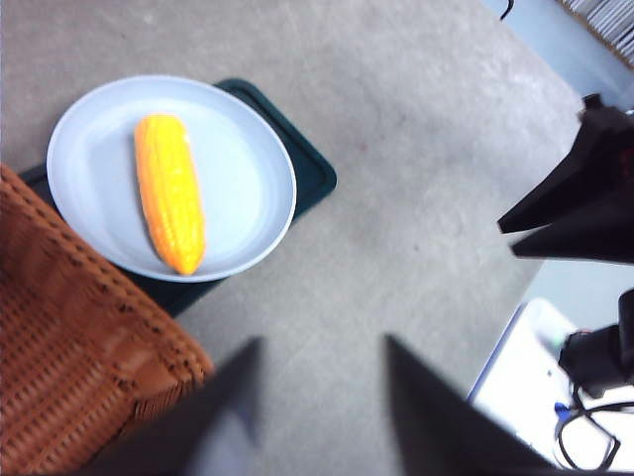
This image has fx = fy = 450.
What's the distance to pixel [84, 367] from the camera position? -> About 309 mm from the camera.
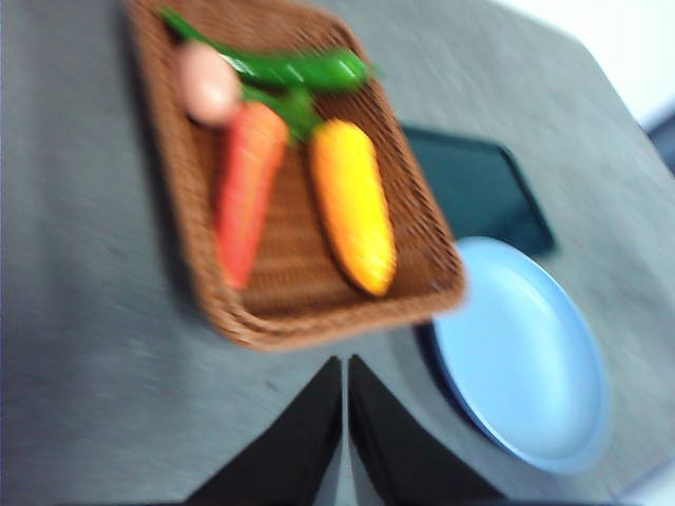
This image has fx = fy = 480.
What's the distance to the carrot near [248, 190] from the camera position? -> About 314 mm from the camera.
